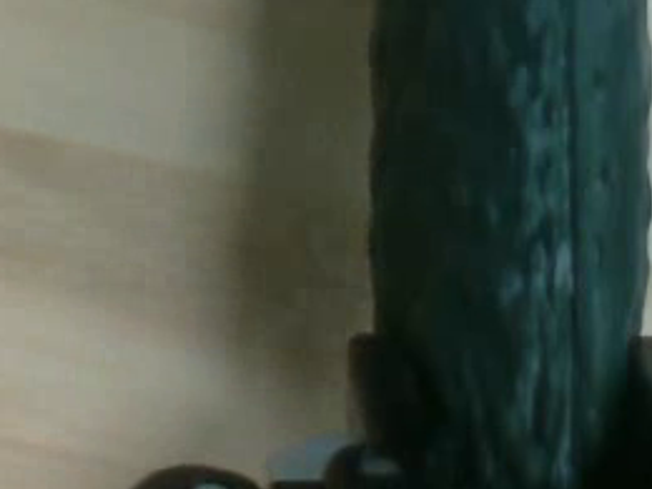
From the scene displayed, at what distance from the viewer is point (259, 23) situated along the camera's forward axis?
0.794 feet

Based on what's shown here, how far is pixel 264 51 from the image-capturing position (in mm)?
242

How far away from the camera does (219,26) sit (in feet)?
0.79

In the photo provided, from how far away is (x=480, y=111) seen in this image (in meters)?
0.16

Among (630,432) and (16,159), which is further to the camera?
(16,159)

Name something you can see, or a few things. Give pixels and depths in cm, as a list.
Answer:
- cucumber (505, 46): 16.3 cm
- board (68, 46): 23.8 cm

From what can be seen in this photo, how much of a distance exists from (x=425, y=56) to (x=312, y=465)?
0.05 metres

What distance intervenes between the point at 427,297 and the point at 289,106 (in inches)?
3.32

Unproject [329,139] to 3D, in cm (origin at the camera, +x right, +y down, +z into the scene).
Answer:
(0.1, -1.7, 24.1)

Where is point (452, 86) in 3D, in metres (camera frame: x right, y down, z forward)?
(0.014, -0.017, 0.165)

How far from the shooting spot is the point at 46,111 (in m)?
0.24

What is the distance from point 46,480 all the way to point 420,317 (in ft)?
0.29

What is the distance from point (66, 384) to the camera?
233 mm

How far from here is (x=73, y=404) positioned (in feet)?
0.76

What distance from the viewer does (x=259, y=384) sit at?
0.775ft

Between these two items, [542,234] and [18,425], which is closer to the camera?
[542,234]

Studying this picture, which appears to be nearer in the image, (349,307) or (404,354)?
(404,354)

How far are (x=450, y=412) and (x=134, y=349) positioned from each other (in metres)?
0.09
